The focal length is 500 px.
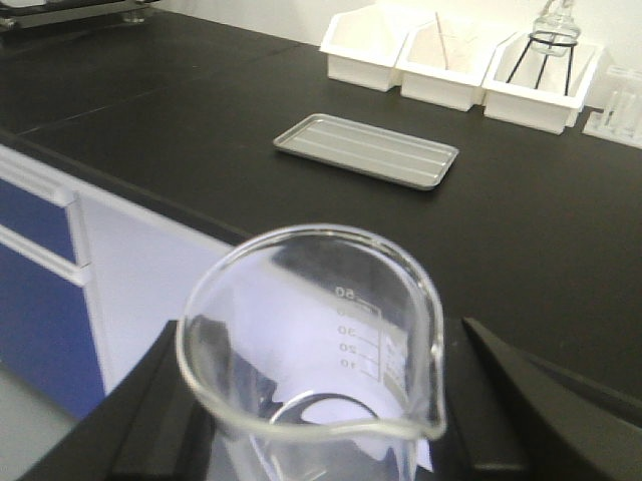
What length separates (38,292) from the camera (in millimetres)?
891

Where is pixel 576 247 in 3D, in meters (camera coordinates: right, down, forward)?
(0.284, 0.026, 0.554)

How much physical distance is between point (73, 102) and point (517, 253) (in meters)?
0.699

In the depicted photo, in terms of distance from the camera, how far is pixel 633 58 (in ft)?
3.030

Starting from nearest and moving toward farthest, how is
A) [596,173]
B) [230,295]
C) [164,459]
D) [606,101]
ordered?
1. [164,459]
2. [230,295]
3. [596,173]
4. [606,101]

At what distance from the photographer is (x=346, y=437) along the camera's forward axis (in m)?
0.088

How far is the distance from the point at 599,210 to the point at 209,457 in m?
0.657

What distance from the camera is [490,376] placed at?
9.4 centimetres

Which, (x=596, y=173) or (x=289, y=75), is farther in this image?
(x=289, y=75)

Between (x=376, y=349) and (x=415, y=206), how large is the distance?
49.8 cm

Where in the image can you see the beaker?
[312, 332]

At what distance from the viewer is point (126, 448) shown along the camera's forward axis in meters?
0.074

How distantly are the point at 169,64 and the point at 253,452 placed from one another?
103.1 cm

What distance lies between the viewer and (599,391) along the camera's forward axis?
39.0 cm

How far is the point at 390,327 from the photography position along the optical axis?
0.116 meters

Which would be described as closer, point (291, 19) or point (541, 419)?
point (541, 419)

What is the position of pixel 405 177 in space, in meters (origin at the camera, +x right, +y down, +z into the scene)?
(0.112, -0.061, 0.650)

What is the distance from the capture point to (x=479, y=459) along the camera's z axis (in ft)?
0.250
